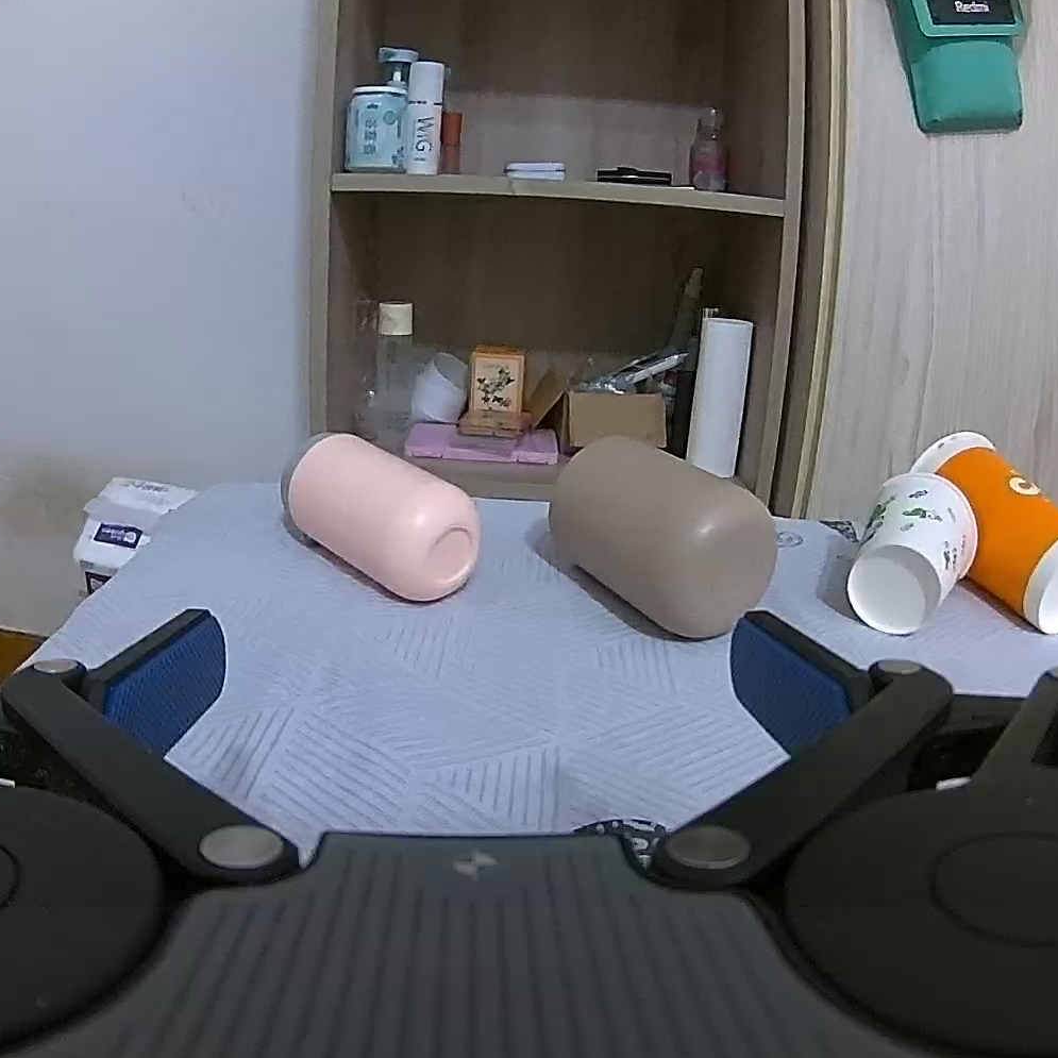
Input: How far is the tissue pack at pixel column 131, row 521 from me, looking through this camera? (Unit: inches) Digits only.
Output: 36.9
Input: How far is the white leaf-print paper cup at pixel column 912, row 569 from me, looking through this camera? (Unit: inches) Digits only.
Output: 13.5
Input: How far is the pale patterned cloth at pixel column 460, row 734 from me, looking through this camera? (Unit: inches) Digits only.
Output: 11.0
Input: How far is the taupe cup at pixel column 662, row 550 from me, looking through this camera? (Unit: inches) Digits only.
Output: 13.4
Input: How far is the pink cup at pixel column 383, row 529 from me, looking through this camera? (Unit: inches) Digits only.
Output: 14.5
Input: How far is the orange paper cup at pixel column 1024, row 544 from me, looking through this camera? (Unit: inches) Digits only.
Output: 13.9
